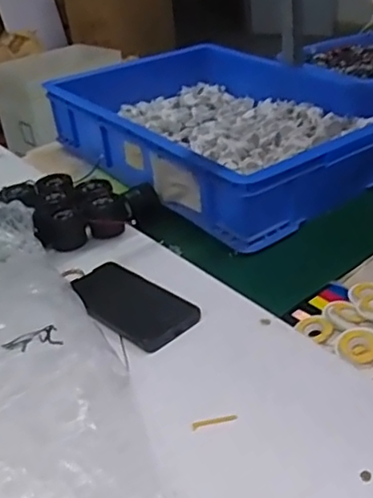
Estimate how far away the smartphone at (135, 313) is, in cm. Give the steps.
Opposite edges: (74, 279), (179, 335)
Real size across the line of sight: about 13.4 cm
Size in pixels = sqrt((179 - 74)^2 + (335 - 279)^2) = 119 px
Focal length: about 600 px
Distance = focal length * real size / size in pixels = 600 * 13.4 / 119 = 67.6 cm
